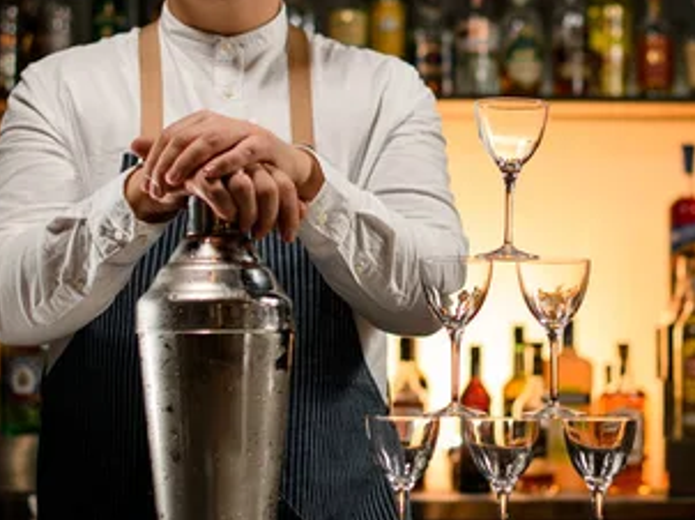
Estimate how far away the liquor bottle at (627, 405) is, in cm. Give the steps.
Edge pixels: (622, 343), (622, 494)
True span ≈ 26.4 cm
Span in the image = 494 - 343 = 151 px
Focal length ≈ 1710 px
Depth = focal length * true span / span in the image = 1710 * 26.4 / 151 = 299.0 cm
